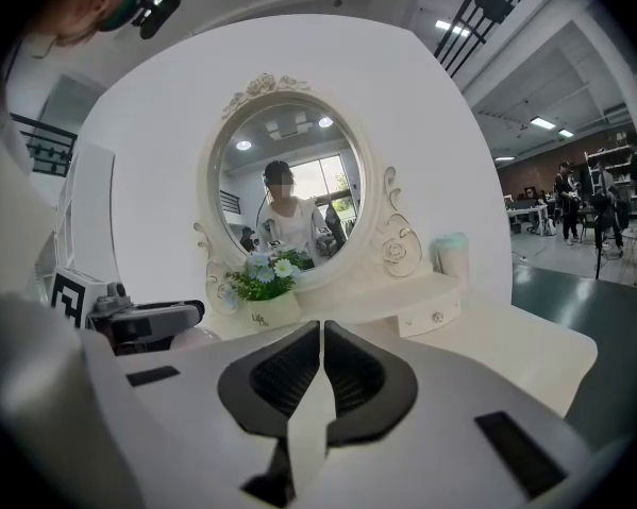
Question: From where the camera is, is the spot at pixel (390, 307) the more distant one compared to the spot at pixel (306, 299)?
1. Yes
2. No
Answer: 2.

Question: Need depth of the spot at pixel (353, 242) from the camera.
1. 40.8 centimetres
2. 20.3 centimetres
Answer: 1.

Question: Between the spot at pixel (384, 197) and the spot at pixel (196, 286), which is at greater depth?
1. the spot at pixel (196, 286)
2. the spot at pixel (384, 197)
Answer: 1.

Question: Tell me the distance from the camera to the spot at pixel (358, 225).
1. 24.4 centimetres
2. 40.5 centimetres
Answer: 2.

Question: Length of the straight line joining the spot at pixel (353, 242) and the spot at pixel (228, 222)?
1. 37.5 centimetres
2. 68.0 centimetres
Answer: 1.

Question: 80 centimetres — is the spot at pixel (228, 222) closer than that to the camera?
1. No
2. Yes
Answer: 2.

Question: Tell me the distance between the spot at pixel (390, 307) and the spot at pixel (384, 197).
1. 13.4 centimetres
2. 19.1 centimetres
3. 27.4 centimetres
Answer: 3.

